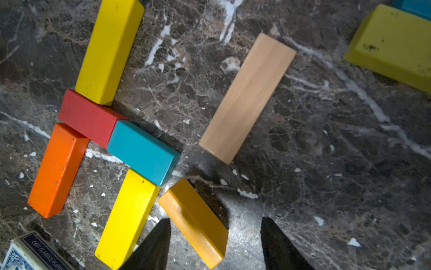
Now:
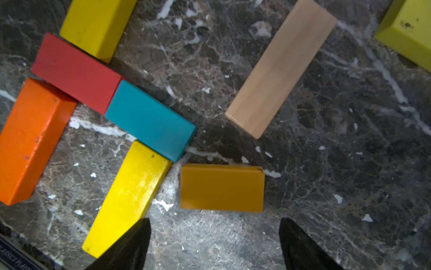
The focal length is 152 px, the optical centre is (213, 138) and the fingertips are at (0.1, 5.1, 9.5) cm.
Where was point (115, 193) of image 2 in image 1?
[116, 212]
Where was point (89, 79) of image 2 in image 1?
[94, 122]
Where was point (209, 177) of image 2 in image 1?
[188, 200]
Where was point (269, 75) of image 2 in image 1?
[235, 107]
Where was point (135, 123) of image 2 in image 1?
[129, 154]
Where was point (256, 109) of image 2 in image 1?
[225, 139]
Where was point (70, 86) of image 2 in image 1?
[82, 128]
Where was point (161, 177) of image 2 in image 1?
[152, 198]
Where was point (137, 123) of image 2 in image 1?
[130, 155]
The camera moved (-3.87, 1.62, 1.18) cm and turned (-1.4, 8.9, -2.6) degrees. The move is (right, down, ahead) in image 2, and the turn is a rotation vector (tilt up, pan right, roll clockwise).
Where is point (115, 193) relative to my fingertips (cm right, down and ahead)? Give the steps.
In image 1: (116, 212)
Lens distortion: small
Without the rotation = (116, 212) rotated by (1.4, -8.9, 2.6) degrees = (77, 211)
Disparity in x = 77 − 115 = -38 px
Pixels from centre = 77 − 213 = -136 px
Depth = (focal length × move right − pixels from centre × move ahead) / disparity = (152 × (-3.87) − (-136) × 1.18) / (-38) = (-588.24 − (-160.48)) / (-38) = -427.76 / (-38) = 11.3 cm
Right of the camera ≈ -7.3 cm
Down from the camera ≈ 3.8 cm
Offset = (right, down, depth) − fingertips = (-7.3, 3.8, 11.3) − (0.1, 5.1, 9.5) = (-7.4, -1.3, 1.8) cm
Would closing now pinch that exact spot? no
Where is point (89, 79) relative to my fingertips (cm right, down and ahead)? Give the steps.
In image 1: (94, 122)
Lens distortion: small
Without the rotation = (94, 122) rotated by (1.4, -8.9, 2.6) degrees = (51, 109)
Disparity in x = 51 − 89 = -38 px
Pixels from centre = 51 − 213 = -162 px
Depth = (focal length × move right − pixels from centre × move ahead) / disparity = (152 × (-3.87) − (-162) × 1.18) / (-38) = (-588.24 − (-191.16)) / (-38) = -397.08 / (-38) = 10.4 cm
Right of the camera ≈ -8.5 cm
Down from the camera ≈ -3.8 cm
Offset = (right, down, depth) − fingertips = (-8.5, -3.8, 10.4) − (0.1, 5.1, 9.5) = (-8.6, -8.9, 0.9) cm
Would closing now pinch that exact spot? no
